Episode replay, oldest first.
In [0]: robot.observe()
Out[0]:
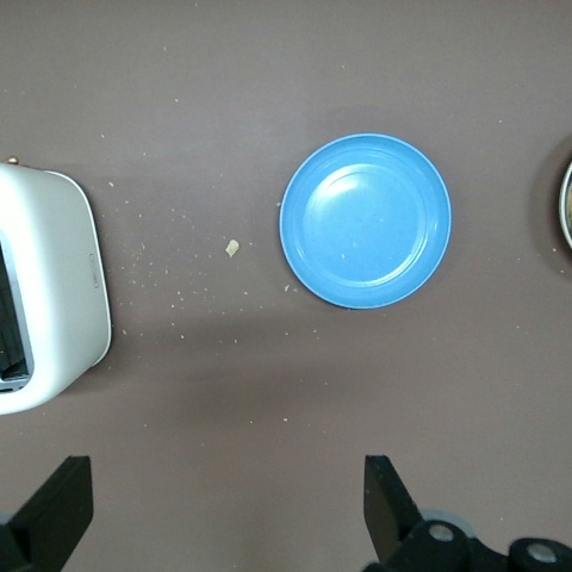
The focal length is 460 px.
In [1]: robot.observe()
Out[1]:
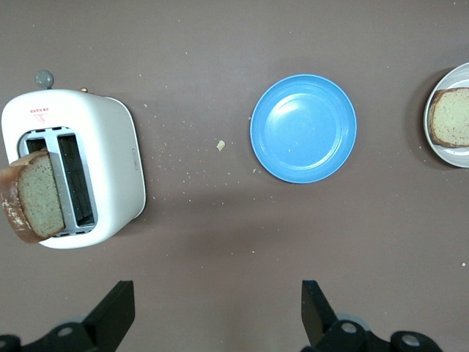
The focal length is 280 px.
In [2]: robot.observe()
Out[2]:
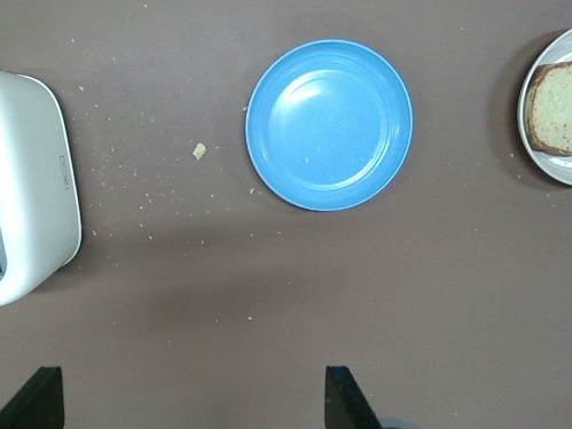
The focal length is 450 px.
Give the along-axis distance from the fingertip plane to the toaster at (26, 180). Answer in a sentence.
Ignoring sideways offset, the toaster at (26, 180) is ahead of the fingertips along the approach axis by 243 mm.
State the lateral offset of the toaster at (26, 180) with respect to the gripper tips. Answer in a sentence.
The horizontal offset in the image from the tool tip to the toaster at (26, 180) is 170 mm to the left.
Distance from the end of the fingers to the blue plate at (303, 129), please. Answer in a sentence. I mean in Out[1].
From the fingertips, the distance to the blue plate at (303, 129) comes to 427 mm.
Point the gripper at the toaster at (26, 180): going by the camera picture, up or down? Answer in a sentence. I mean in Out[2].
Seen from the hand camera, aiming at the toaster at (26, 180) calls for a shift up.
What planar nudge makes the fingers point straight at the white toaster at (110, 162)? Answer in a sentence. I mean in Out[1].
The planar move that aligns the end effector with the white toaster at (110, 162) is 171 mm to the left and 65 mm up.
